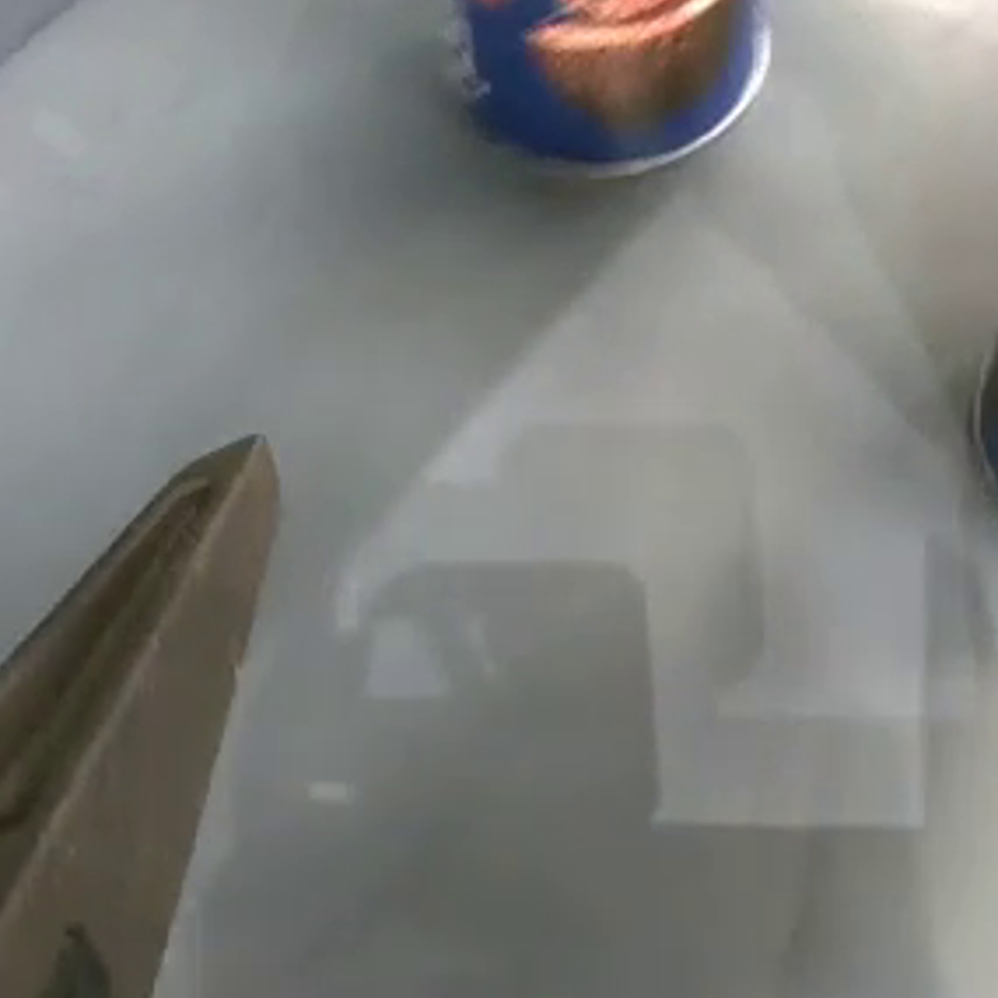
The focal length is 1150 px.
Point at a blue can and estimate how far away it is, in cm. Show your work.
Location: (611, 36)
Edges: (453, 28), (765, 28)
Apparent size = 765 - 453 = 312 px
True size ≈ 6.1 cm
Depth = focal length * true size / apparent size = 1150 * 6.1 / 312 = 22.5 cm
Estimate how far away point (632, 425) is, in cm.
20.7
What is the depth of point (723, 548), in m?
0.194
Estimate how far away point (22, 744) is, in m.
0.083
